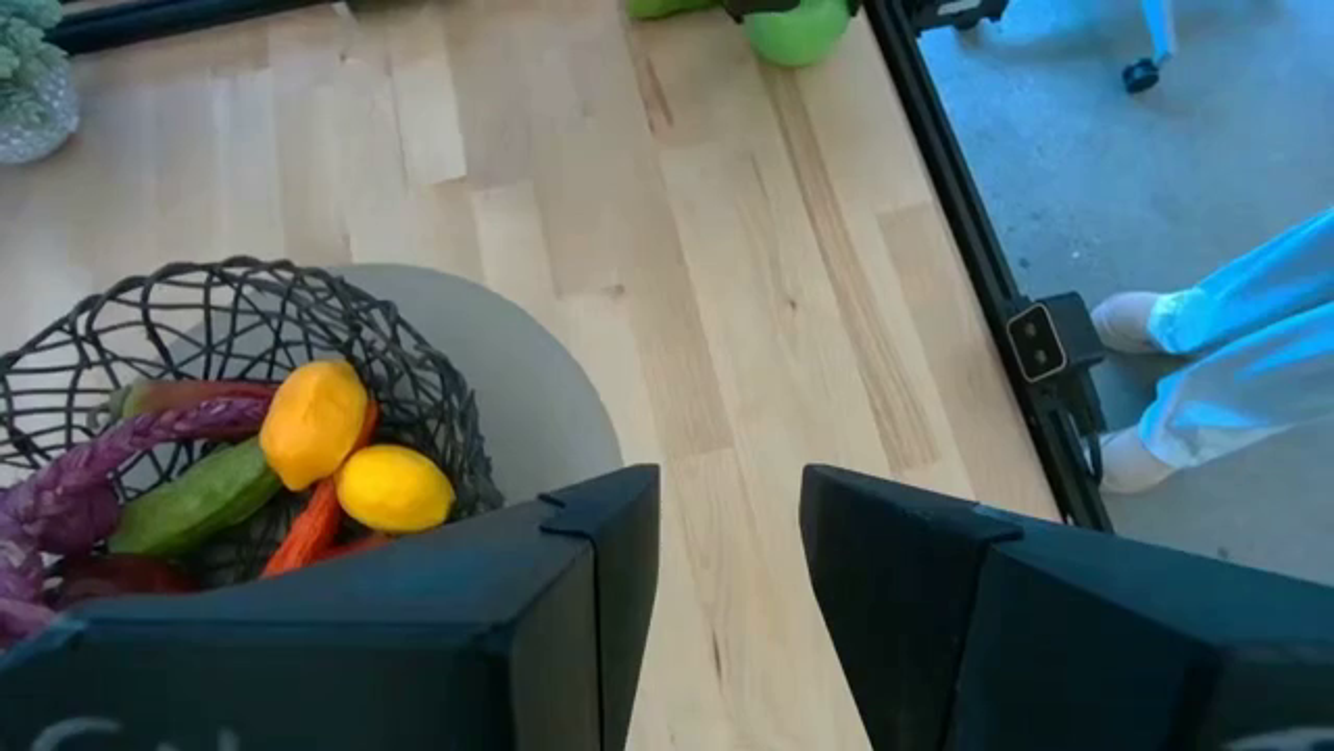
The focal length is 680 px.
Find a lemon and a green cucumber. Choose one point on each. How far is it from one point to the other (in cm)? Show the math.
Lemon: pixel (392, 491), depth: about 38.6 cm
Green cucumber: pixel (199, 501), depth: about 39.2 cm
Offset in the image plane: about 11.8 cm
Depth offset = 39.2 - 38.6 = 0.6 cm
Distance = sqrt(offset in the image plane^2 + depth offset^2) = sqrt(11.8^2 + 0.6^2) = 11.8 cm
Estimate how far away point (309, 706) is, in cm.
3.9
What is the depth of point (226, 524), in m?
0.41
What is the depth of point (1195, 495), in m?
1.15
